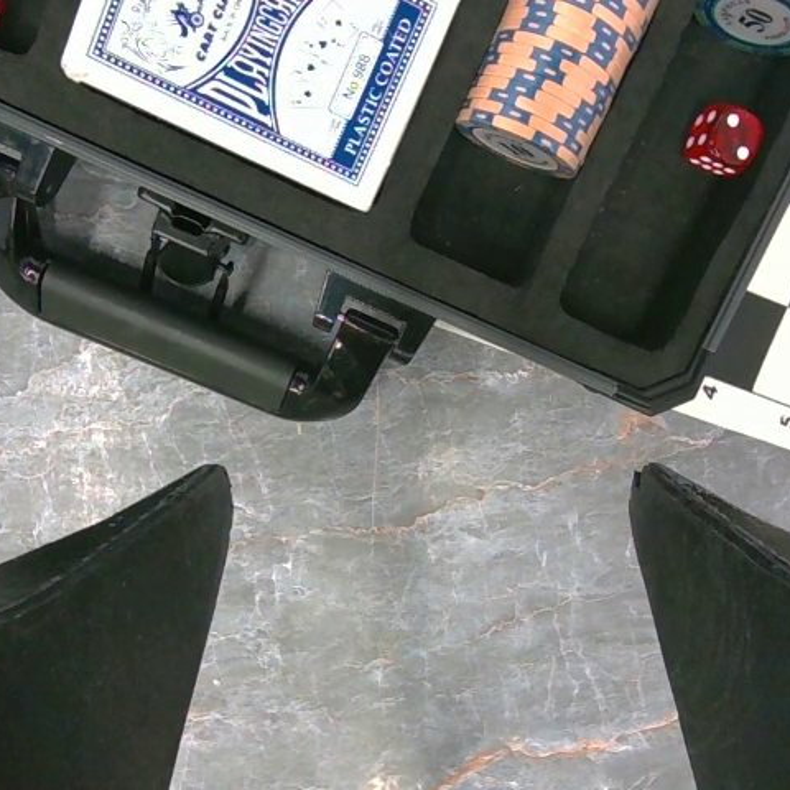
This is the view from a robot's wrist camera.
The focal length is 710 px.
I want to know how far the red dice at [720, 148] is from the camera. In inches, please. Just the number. 9.0
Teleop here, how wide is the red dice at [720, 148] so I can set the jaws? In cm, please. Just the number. 2.3
